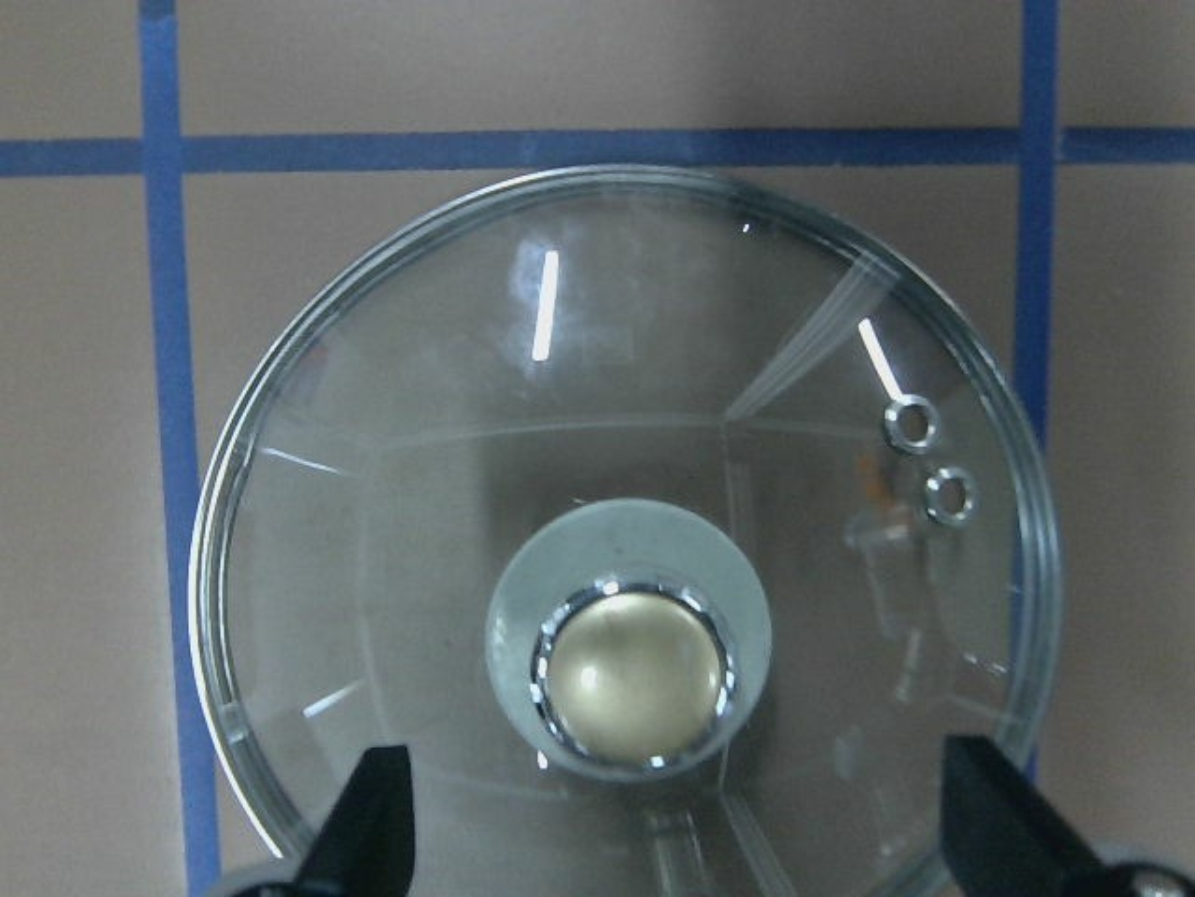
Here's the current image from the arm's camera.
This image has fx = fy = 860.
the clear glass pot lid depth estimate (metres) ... 0.232
